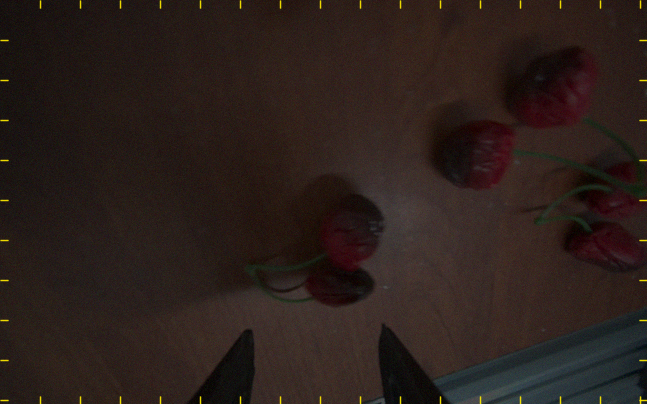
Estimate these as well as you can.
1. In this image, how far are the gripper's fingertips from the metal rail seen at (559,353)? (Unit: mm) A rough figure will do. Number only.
224
